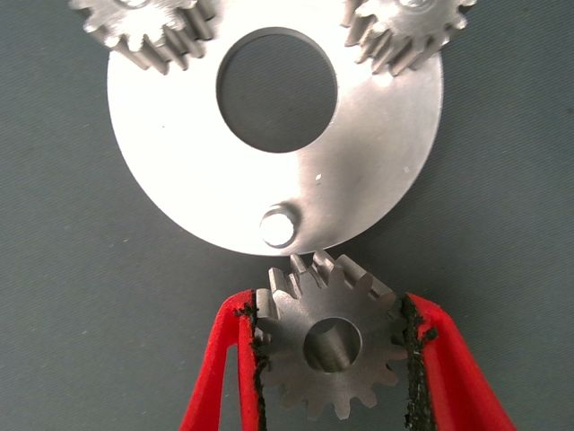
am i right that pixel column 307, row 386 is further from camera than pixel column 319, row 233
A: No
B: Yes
A

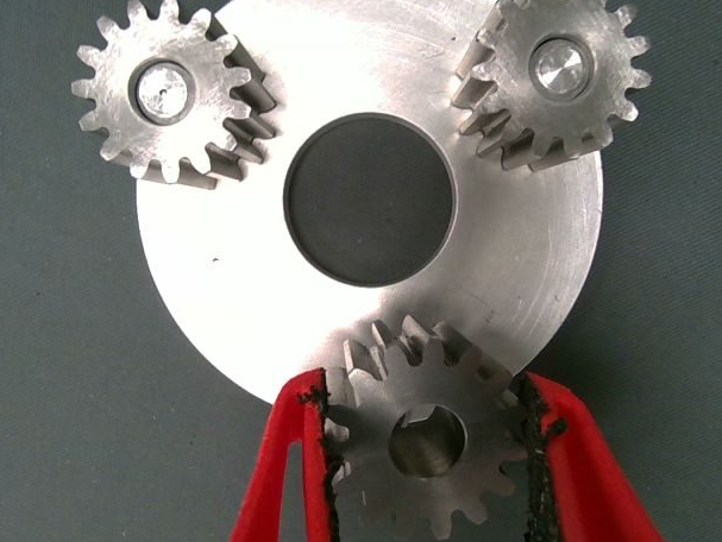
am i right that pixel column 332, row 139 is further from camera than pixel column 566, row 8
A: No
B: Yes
B

